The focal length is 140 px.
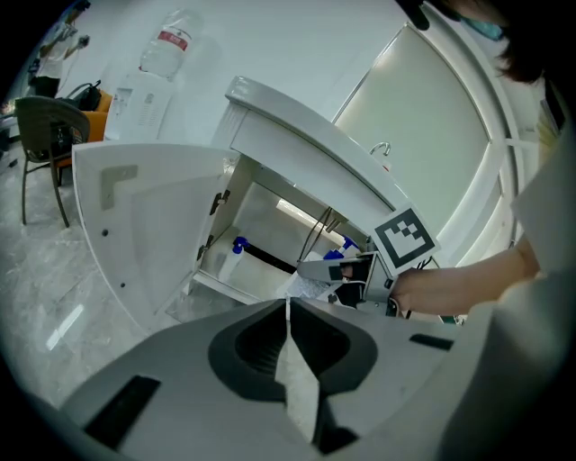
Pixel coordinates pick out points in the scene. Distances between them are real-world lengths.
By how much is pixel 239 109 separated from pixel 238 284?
22.54 inches

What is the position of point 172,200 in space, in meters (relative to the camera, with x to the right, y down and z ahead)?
(-0.161, -0.043, 0.153)

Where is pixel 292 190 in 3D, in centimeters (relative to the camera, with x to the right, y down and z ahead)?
(2.1, -22.4, 72.5)

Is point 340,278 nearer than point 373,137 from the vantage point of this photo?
Yes

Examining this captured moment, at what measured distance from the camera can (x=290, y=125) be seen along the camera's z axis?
0.219 metres

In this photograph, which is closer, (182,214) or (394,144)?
(182,214)

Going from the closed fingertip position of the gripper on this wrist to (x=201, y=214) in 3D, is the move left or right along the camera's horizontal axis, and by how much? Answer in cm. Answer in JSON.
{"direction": "left", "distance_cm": 20.0}

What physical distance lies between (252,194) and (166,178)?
67.4 centimetres

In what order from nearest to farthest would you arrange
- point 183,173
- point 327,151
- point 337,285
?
point 183,173 < point 337,285 < point 327,151

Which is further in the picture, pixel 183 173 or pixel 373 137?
pixel 373 137

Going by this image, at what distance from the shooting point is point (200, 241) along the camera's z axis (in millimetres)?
344

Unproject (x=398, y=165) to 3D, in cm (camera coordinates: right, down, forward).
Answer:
(82.1, -49.5, 79.3)

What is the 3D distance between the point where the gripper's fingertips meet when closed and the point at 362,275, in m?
0.102

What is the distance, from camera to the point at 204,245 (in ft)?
1.267

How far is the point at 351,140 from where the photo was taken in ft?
0.729

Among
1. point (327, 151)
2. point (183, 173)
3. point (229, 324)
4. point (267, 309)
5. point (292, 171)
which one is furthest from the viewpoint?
point (292, 171)

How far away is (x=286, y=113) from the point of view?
203mm

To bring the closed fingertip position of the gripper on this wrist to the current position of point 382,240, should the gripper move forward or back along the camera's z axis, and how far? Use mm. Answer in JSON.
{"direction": "forward", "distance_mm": 29}

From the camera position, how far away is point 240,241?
0.431 metres

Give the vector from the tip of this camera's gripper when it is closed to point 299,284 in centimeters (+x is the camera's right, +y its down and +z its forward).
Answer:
(1.0, 3.4, 10.6)

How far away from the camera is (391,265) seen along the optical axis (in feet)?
0.415

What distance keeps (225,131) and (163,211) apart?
0.705 feet

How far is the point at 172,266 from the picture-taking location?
24.5 centimetres

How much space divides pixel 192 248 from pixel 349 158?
16.83 inches

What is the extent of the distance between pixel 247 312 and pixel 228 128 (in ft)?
1.096

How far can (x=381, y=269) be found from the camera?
0.137m

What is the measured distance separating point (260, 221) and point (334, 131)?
707mm
